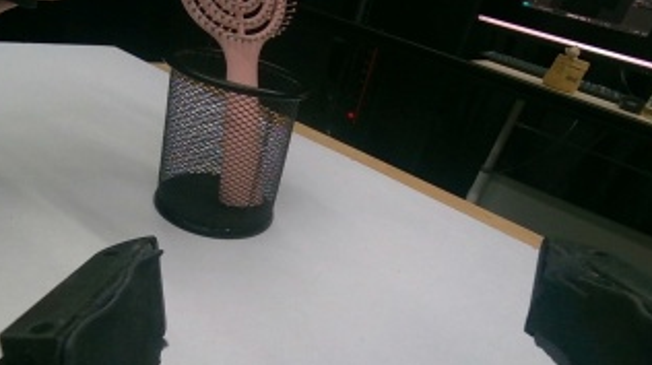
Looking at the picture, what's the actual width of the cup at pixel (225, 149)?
Somewhere near 75 millimeters.

